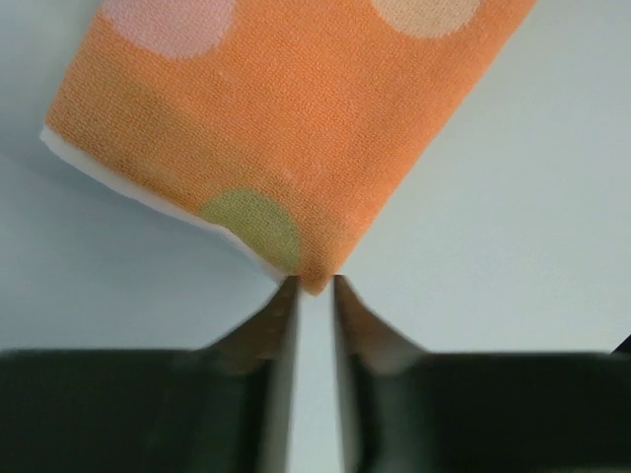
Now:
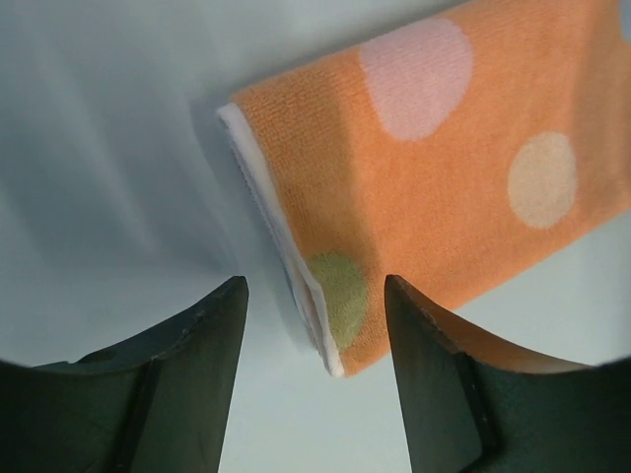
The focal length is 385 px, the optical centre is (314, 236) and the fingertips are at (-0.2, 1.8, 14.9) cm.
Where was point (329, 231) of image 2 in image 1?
[201, 177]
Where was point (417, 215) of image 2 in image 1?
[285, 109]
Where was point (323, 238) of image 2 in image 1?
[200, 187]
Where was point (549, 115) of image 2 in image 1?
out of view
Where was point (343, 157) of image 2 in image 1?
[149, 108]
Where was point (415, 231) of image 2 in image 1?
[295, 125]
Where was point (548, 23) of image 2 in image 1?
out of view
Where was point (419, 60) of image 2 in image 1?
out of view
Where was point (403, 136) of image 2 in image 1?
[199, 48]
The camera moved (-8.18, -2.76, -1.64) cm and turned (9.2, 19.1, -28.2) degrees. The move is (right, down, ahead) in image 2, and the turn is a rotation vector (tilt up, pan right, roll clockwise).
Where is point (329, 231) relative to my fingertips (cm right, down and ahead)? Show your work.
Match in image 1: (201, 177)
Lens distortion: small
With the camera's turn undone = (201, 177) rotated by (-9.2, -19.1, 28.2) degrees = (85, 147)
Parallax in x = 85 - 329 = -244 px
Pixels from centre = 85 - 314 = -229 px
Depth = (focal length × move right - pixels from centre × move ahead) / parallax = (385 × (-8.18) - (-229) × (-1.64)) / (-244) = (-3149.3 - 375.56) / (-244) = -3524.86 / (-244) = 14.4 cm
Right of the camera = (x - centre x) × depth / focal length = (329 - 314) × 14.4 / 385 = 0.6 cm
Down from the camera = (y - centre y) × depth / focal length = (231 - 236) × 14.4 / 385 = -0.2 cm
Offset = (right, down, depth) - fingertips = (0.6, -0.2, 14.4) - (-0.2, 1.8, 14.9) = (0.8, -2.0, -0.5) cm
Between the fingers? maybe
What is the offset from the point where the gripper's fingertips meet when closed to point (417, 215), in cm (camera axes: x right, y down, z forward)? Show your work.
Match in image 1: (285, 109)
Lens distortion: small
With the camera's turn undone = (285, 109) rotated by (-9.2, -19.1, 28.2) degrees = (209, 138)
Parallax in x = 209 - 417 = -208 px
Pixels from centre = 209 - 314 = -105 px
Depth = (focal length × move right - pixels from centre × move ahead) / parallax = (385 × (-8.18) - (-105) × (-1.64)) / (-208) = (-3149.3 - 172.2) / (-208) = -3321.5 / (-208) = 16.0 cm
Right of the camera = (x - centre x) × depth / focal length = (417 - 314) × 16.0 / 385 = 4.3 cm
Down from the camera = (y - centre y) × depth / focal length = (215 - 236) × 16.0 / 385 = -0.9 cm
Offset = (right, down, depth) - fingertips = (4.3, -0.9, 16.0) - (-0.2, 1.8, 14.9) = (4.5, -2.7, 1.1) cm
Between the fingers? no
